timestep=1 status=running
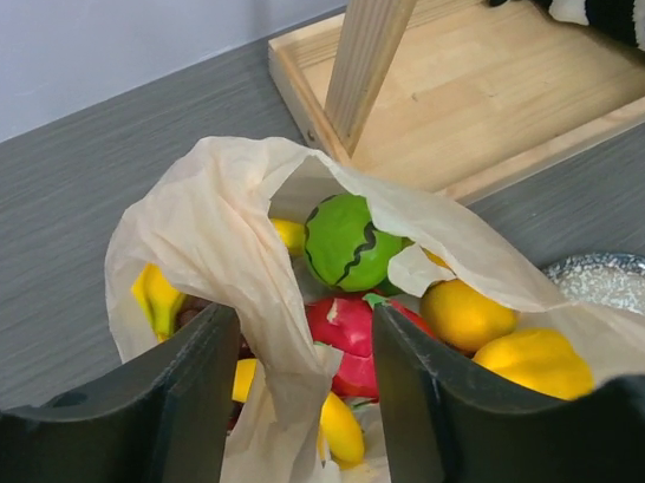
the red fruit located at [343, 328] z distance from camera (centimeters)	36.4
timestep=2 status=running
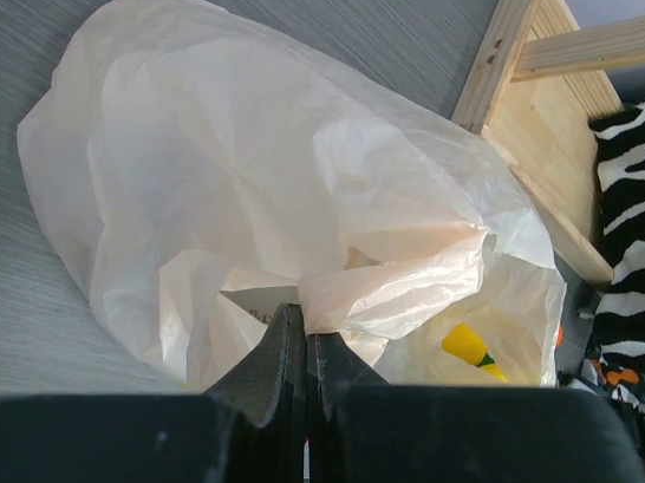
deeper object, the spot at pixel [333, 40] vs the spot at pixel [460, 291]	spot at pixel [333, 40]
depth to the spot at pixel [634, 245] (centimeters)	74.5
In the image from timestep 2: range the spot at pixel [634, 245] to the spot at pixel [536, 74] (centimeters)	38.6
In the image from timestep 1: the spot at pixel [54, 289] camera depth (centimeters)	43.6
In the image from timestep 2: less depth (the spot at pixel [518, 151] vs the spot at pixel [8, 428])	spot at pixel [8, 428]
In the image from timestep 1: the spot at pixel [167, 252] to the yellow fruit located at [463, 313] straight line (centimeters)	29.4
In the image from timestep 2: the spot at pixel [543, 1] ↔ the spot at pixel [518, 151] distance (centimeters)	18.5
